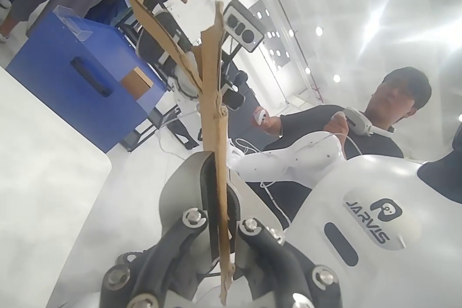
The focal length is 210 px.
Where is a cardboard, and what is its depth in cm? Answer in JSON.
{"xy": [136, 81], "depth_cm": 73.1}
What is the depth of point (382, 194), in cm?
28.7
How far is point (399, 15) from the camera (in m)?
3.458
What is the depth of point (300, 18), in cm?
532.1
